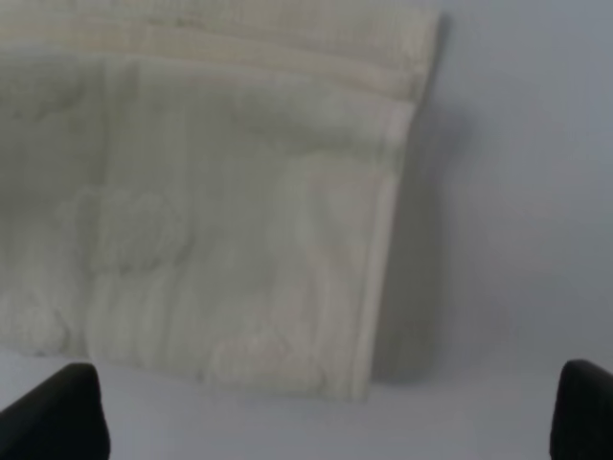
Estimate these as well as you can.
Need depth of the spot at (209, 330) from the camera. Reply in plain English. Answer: The image puts the spot at (209, 330) at a depth of 21.4 centimetres.
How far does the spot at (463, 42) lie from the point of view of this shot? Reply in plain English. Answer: From where the picture was taken, the spot at (463, 42) is about 20.5 centimetres away.
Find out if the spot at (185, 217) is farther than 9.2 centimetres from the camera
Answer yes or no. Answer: Yes.
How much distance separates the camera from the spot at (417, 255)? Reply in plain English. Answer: The spot at (417, 255) has a depth from the camera of 21.9 centimetres.
